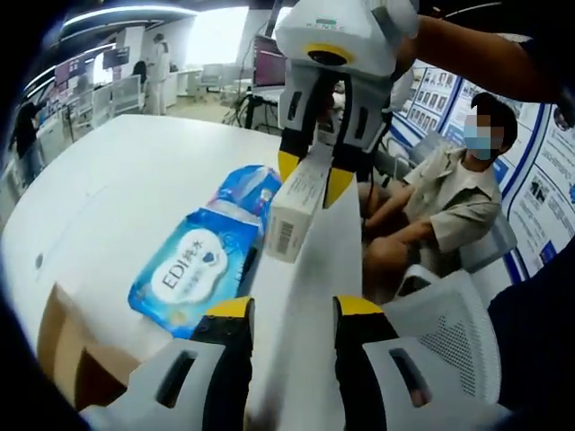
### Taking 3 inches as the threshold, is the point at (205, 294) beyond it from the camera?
yes

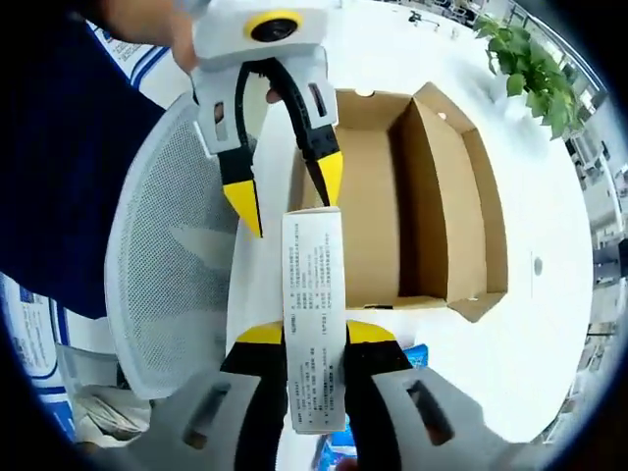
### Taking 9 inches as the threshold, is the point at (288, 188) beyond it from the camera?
yes

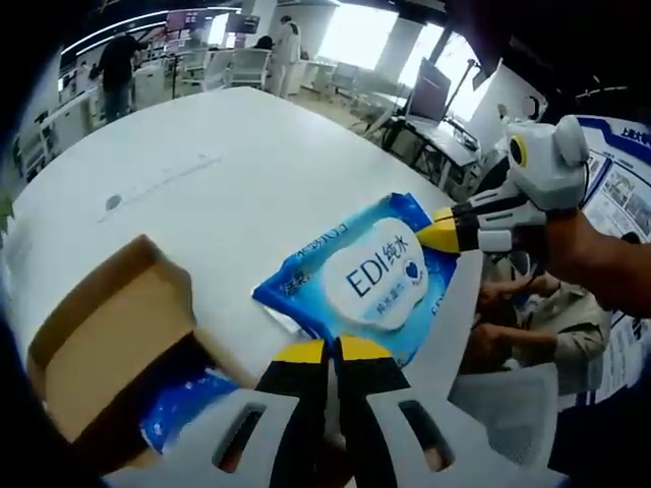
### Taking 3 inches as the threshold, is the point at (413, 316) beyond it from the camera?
yes

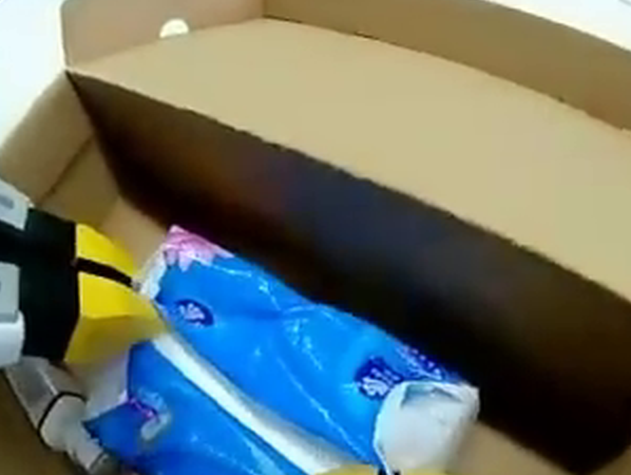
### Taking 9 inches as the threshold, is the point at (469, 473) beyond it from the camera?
no

